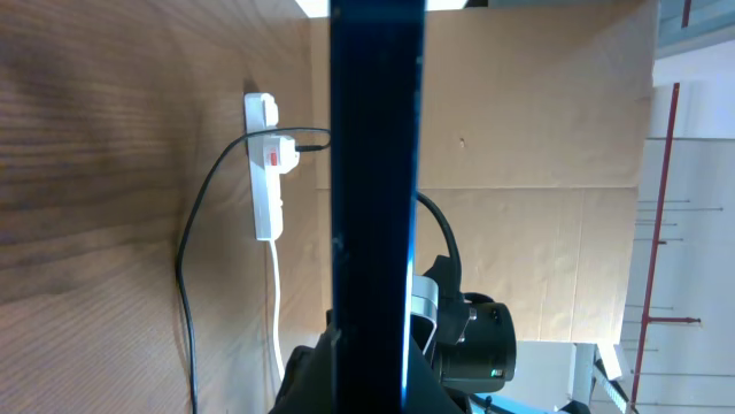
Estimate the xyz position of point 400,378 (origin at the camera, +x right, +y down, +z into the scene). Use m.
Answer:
(0.005, 0.028, 0.061)

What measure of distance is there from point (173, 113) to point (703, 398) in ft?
14.108

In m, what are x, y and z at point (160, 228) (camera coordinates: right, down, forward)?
(-0.179, 0.018, 0.317)

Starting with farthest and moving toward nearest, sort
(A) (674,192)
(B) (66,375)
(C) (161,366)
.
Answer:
(A) (674,192), (C) (161,366), (B) (66,375)

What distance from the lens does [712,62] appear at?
1632 millimetres

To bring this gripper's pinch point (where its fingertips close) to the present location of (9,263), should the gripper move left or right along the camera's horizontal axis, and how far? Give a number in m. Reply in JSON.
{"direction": "left", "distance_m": 0.186}

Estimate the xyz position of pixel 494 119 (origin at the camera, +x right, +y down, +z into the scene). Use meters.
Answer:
(0.286, -0.202, 0.856)

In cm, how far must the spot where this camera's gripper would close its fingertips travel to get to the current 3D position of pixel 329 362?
2.6

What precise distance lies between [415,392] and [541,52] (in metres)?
0.913

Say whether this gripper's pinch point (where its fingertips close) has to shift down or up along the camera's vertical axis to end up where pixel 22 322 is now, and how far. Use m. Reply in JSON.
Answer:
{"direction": "down", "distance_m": 0.028}

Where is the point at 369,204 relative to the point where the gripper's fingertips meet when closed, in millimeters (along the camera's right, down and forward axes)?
(1, -34, -42)

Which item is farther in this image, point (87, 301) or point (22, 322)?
point (87, 301)

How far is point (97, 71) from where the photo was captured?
24.9cm

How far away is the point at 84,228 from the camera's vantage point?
0.239 m

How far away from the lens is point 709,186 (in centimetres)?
270.0

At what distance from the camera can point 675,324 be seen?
294.2cm

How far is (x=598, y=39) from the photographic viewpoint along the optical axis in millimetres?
793

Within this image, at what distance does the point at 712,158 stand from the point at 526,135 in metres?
2.760

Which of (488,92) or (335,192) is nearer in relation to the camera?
(335,192)

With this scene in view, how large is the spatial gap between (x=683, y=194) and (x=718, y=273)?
2.256 feet

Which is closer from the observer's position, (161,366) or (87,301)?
(87,301)

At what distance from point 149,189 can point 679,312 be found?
149.80 inches

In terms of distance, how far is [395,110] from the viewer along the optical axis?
0.164ft

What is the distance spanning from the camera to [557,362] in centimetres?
316.6

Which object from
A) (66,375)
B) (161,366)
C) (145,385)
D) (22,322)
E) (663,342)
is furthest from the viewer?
(663,342)

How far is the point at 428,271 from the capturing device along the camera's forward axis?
0.611 feet

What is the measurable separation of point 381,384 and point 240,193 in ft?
1.496
